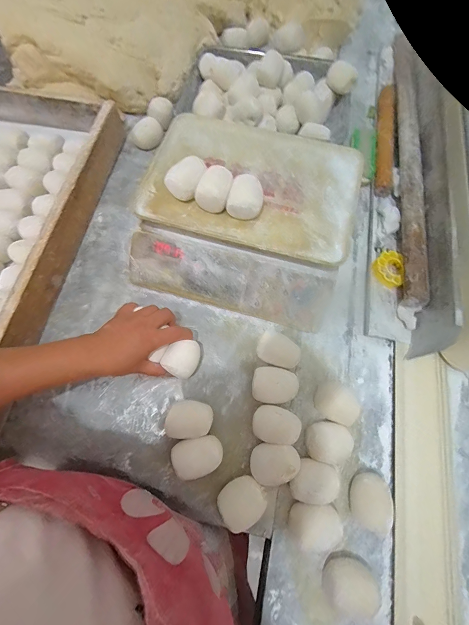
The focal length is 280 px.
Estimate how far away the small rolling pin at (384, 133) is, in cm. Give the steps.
Opposite edges: (387, 85), (383, 195)
Actual span: about 23.2 cm
Span in the image = sqrt((387 - 383)^2 + (195 - 85)^2) = 110 px
Distance from the camera = focal length * actual span / span in the image = 280 * 23.2 / 110 = 59.1 cm
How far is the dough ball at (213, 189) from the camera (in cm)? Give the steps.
Opposite edges: (220, 165), (206, 211)
Actual span: about 7.2 cm
Span in the image = sqrt((220 - 206)^2 + (211 - 165)^2) = 48 px
Distance from the camera = focal length * actual span / span in the image = 280 * 7.2 / 48 = 42.0 cm
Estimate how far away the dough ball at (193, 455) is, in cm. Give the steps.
Opposite edges: (170, 457), (222, 457)
Actual span: about 7.2 cm
Span in the image = 222 - 170 = 52 px
Distance from the camera = focal length * actual span / span in the image = 280 * 7.2 / 52 = 38.8 cm
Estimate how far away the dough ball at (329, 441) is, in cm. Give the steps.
Opposite edges: (304, 443), (353, 443)
Actual span: about 7.0 cm
Span in the image = 353 - 304 = 49 px
Distance from the camera = focal length * actual span / span in the image = 280 * 7.0 / 49 = 40.0 cm
